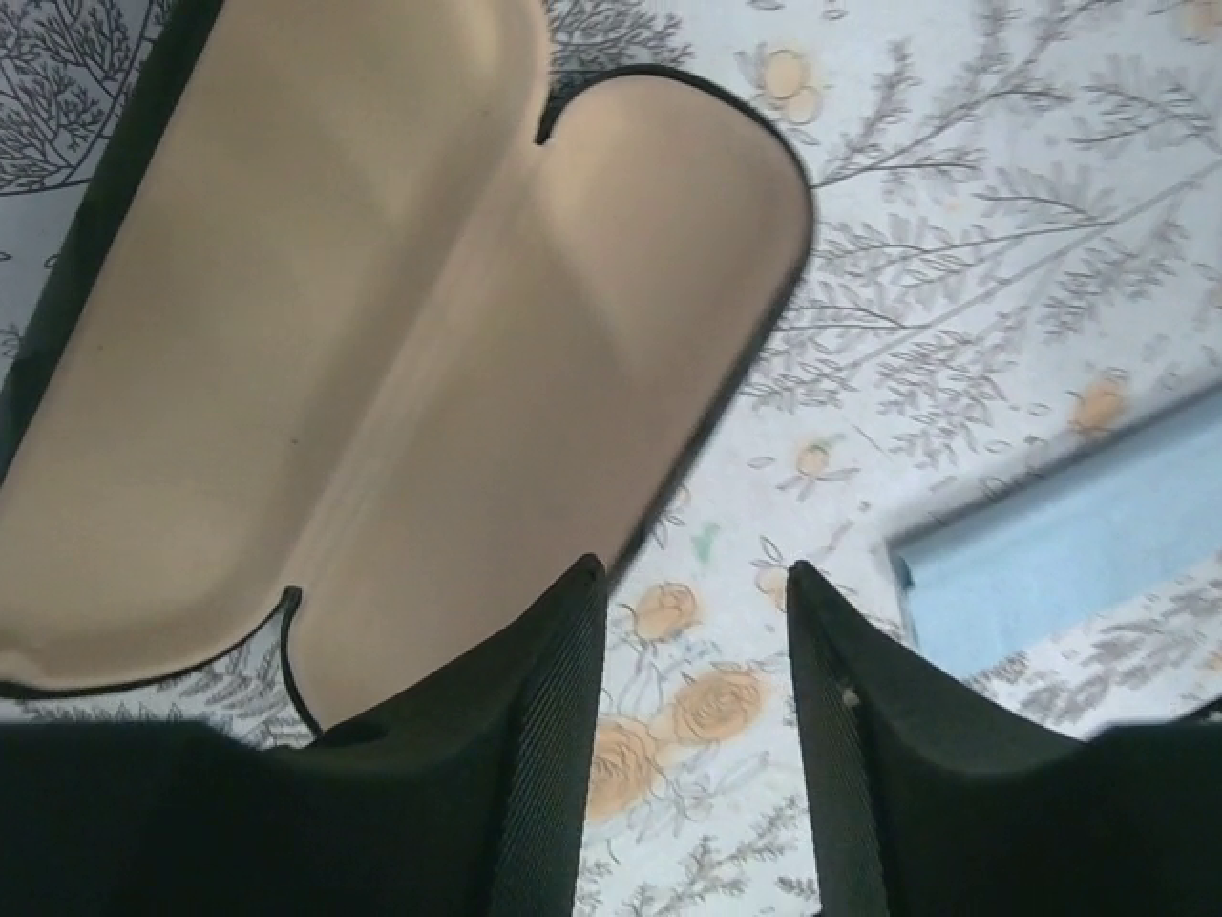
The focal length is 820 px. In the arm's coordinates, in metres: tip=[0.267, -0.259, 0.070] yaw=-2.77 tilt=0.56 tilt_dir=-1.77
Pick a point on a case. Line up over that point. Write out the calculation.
Case: pixel (417, 295)
Going straight down, the gripper lands at: (624, 452)
Error right in the image: about -0.043 m
Error up in the image: about 0.041 m
Image right, in the arm's axes = (cos(yaw), sin(yaw)) = (cos(-2.77), sin(-2.77)) = (-0.932, -0.363)
Image up, in the arm's axes = (-sin(yaw), cos(yaw)) = (0.363, -0.932)
Move = error right * image right + error up * image up = -0.043 * (-0.932, -0.363) + 0.041 * (0.363, -0.932) = (0.055, -0.023) m
Target = tip + move = (0.267, -0.259) + (0.055, -0.023) = (0.322, -0.282) m
Distance to move = sqrt(0.055^2 + (-0.023)^2) = 0.060 m
Lined up before the move (within 0.02 m)? 0.060 >= 0.02, so no
